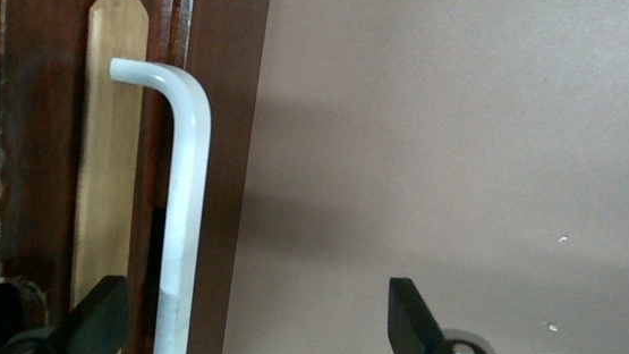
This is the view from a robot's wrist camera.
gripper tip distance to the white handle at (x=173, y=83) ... 3in
